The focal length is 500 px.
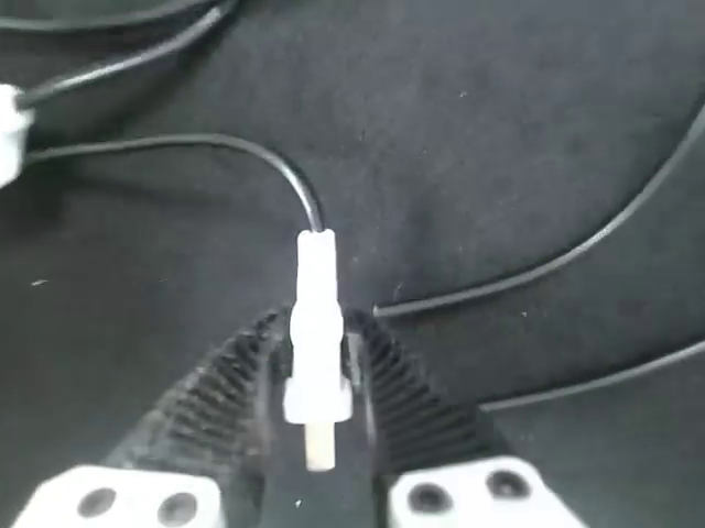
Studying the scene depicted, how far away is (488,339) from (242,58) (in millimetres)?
111

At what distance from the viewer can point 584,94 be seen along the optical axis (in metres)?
0.14

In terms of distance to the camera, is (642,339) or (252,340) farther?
(642,339)

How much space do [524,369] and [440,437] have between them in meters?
0.08

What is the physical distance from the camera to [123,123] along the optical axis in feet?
0.47

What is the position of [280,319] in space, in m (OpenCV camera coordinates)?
(-0.016, 0.016, 0.124)

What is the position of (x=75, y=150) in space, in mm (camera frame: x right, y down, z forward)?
(-79, -31, 146)

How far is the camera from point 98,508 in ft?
0.25

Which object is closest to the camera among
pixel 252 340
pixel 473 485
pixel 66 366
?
pixel 473 485

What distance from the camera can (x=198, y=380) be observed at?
100 millimetres

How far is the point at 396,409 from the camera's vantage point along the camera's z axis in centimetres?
9.5

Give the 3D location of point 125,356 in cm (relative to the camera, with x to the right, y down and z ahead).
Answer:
(-7.1, 3.2, 16.1)

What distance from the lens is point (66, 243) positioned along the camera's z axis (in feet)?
0.50

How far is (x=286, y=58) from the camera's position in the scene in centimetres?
14.0

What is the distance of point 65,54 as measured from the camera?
0.460 ft

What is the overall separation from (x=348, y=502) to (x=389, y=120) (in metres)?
0.13

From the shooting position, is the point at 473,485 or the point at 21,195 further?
the point at 21,195

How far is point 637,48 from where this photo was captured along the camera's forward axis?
0.14m

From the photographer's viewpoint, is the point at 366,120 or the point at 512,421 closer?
the point at 366,120

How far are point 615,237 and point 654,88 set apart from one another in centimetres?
4.3

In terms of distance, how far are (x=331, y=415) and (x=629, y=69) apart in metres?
0.12

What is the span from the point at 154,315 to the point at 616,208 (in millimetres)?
144

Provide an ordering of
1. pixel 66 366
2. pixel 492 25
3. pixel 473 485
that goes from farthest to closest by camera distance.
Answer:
pixel 66 366 → pixel 492 25 → pixel 473 485
